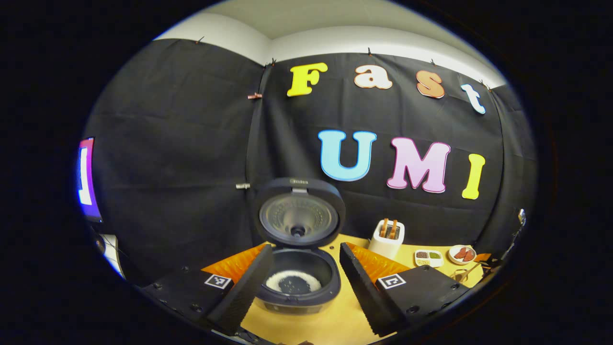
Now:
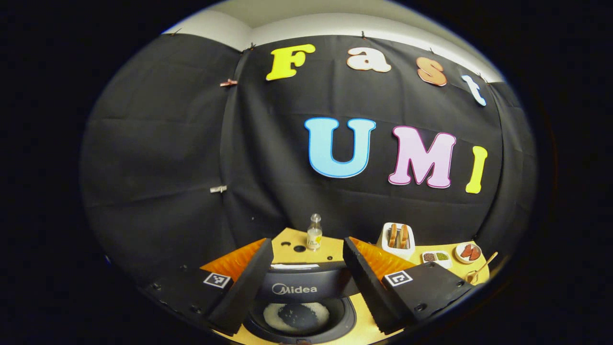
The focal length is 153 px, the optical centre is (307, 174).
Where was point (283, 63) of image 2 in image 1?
[301, 81]
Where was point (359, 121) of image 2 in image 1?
[363, 133]
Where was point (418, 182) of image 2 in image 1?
[414, 186]
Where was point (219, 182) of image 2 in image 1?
[243, 180]
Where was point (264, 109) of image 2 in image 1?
[285, 121]
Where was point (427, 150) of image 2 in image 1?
[422, 158]
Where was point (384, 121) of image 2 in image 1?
[384, 133]
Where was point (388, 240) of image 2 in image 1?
[379, 231]
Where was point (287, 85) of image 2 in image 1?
[304, 100]
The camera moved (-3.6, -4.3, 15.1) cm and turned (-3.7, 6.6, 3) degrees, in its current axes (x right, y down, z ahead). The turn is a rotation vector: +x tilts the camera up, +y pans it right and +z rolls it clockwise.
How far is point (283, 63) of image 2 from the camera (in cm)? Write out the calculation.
Same point in image 1: (301, 81)
Lens distortion: too large to triangulate
Estimated depth ~ 66.7 cm
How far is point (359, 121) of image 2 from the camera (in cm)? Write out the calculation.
Same point in image 1: (363, 133)
Lens distortion: too large to triangulate
Estimated depth ~ 63.0 cm
